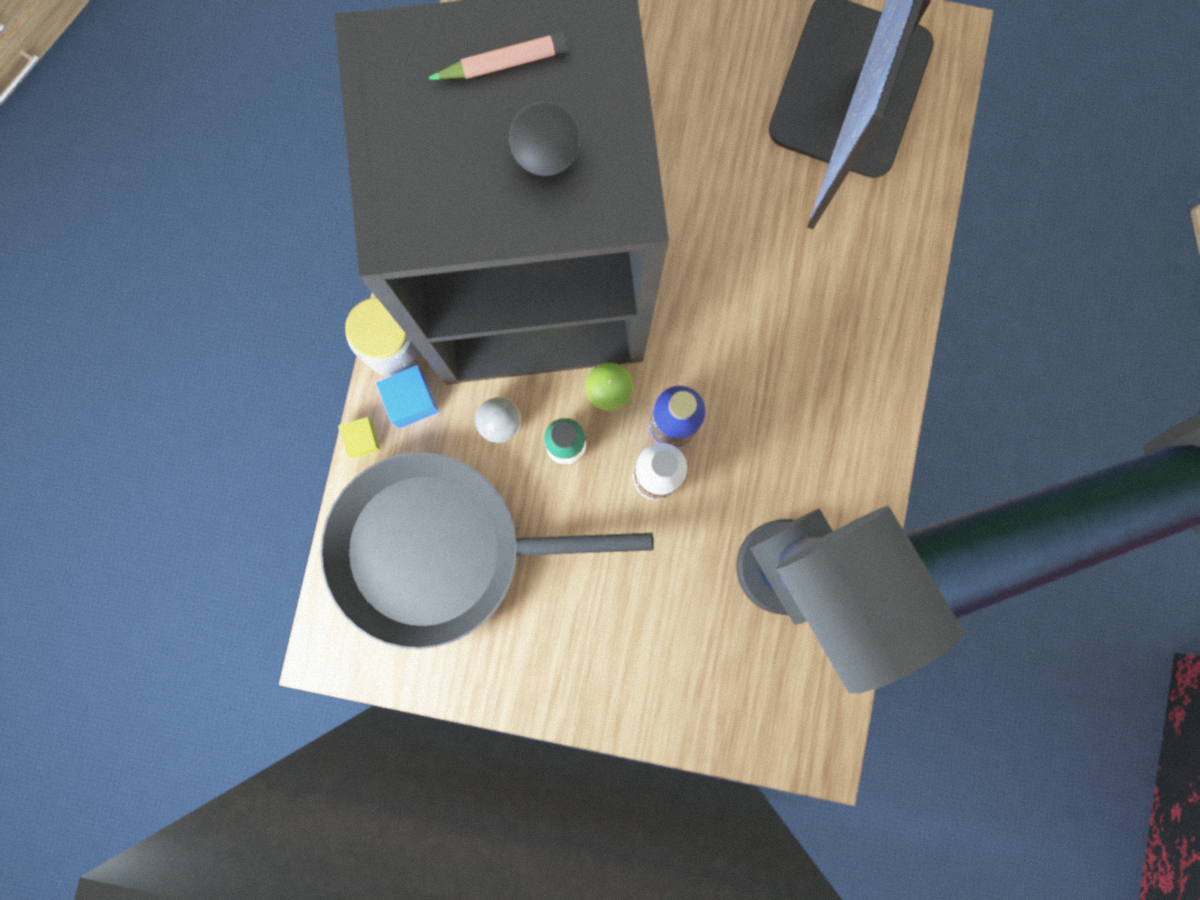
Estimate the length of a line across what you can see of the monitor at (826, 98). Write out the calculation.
Real span ≈ 16.9 cm
Edge pixels: (783, 84), (905, 126)
Span in the image = √((905 - 783)² + (126 - 84)²) = 129 px
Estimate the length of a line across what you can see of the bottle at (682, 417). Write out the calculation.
Real span ≈ 5.8 cm
Edge pixels: (653, 408), (701, 423)
Span in the image = √((701 - 653)² + (423 - 408)²) = 50 px
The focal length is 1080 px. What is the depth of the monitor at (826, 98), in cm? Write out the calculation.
Distance = focal length × real span / span in the image = 1080 × 16.9 / 129 = 141.5 cm
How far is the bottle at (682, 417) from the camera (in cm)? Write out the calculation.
Distance = focal length × real span / span in the image = 1080 × 5.8 / 50 = 125.3 cm
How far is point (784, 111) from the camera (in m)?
1.41
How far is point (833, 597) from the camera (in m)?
0.71
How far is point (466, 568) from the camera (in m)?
1.35
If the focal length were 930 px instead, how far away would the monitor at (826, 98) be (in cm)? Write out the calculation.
Distance = focal length × real span / span in the image = 930 × 16.9 / 129 = 121.8 cm
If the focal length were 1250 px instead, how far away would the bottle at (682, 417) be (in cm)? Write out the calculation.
Distance = focal length × real span / span in the image = 1250 × 5.8 / 50 = 145.0 cm
